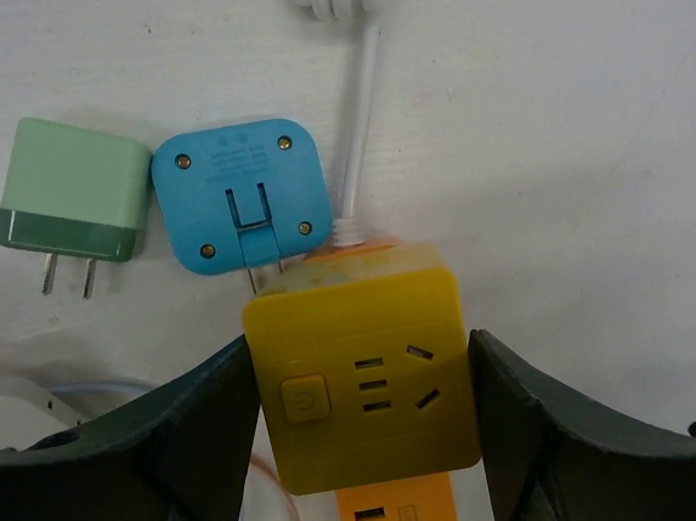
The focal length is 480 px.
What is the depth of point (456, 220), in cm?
23.8
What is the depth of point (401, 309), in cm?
12.6
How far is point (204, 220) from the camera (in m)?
0.184
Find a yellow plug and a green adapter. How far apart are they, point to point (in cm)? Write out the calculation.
Yellow plug: at (357, 340), depth ≈ 12.6 cm
Green adapter: at (77, 183), depth ≈ 15.9 cm
Offset in the image plane ≈ 10.9 cm
Depth offset = 15.9 − 12.6 = 3.3 cm
Distance = √(offset in the image plane² + depth offset²) = √(10.9² + 3.3²) = 11.4 cm
